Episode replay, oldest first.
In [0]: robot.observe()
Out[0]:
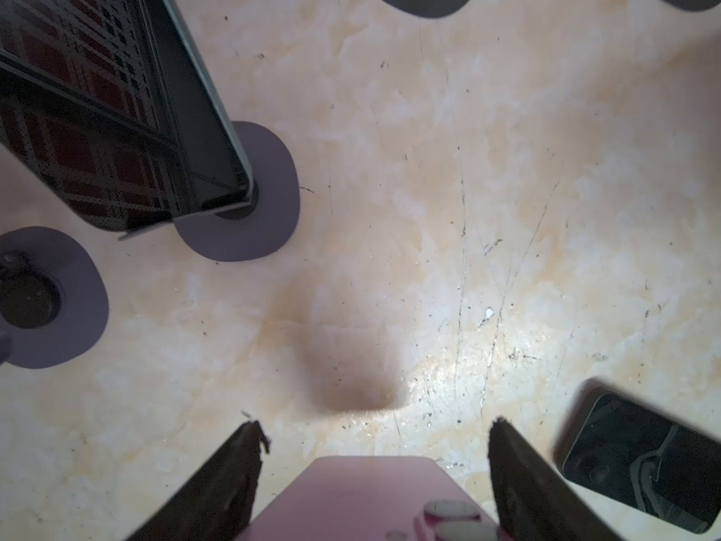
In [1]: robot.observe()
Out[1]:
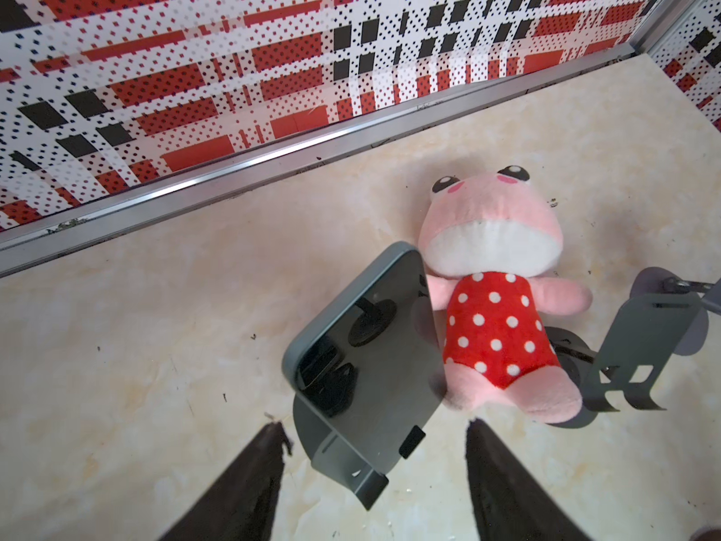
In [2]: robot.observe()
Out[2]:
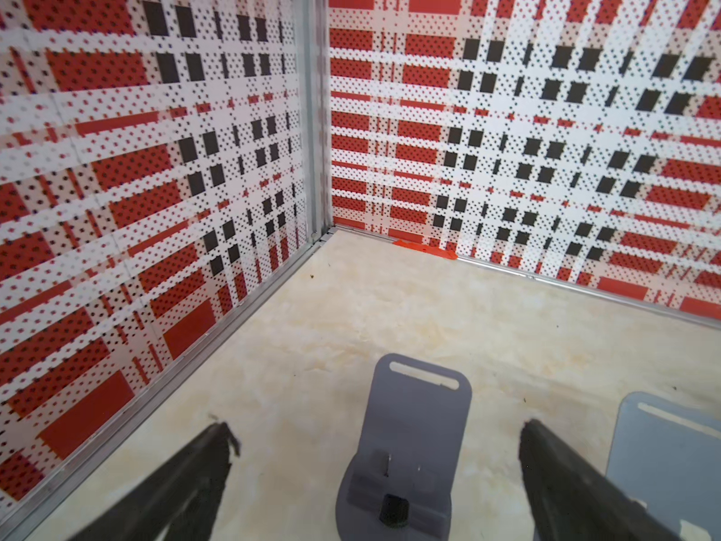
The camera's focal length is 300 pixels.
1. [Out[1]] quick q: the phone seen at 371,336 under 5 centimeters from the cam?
No.
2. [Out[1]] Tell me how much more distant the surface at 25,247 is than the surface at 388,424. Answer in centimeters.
13.3
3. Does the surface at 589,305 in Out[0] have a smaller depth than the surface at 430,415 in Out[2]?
No.
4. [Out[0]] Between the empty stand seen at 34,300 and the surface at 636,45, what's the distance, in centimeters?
42.5
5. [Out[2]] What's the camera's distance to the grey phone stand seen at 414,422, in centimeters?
18.2
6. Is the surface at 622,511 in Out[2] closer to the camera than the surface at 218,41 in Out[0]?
Yes.
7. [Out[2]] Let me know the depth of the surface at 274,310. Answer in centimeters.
38.6
